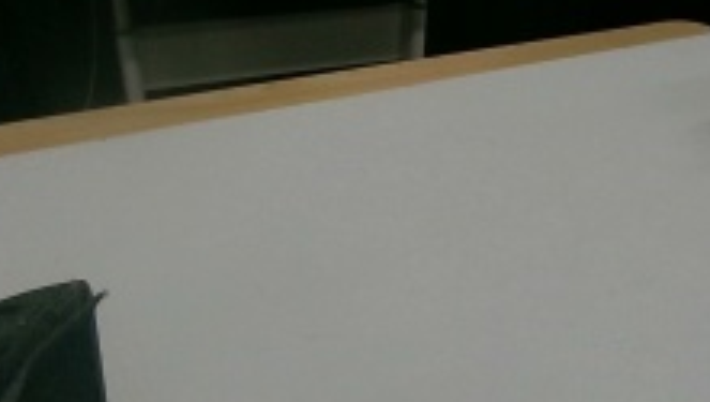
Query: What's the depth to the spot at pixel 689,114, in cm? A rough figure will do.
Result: 45 cm.
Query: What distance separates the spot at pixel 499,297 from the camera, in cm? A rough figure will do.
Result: 28 cm.
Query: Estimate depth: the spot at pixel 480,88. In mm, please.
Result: 486 mm.
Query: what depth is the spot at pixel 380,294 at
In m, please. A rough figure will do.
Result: 0.28 m.
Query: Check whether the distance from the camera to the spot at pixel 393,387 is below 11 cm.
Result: Nope.
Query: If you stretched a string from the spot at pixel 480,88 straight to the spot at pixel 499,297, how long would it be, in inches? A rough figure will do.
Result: 9 in.
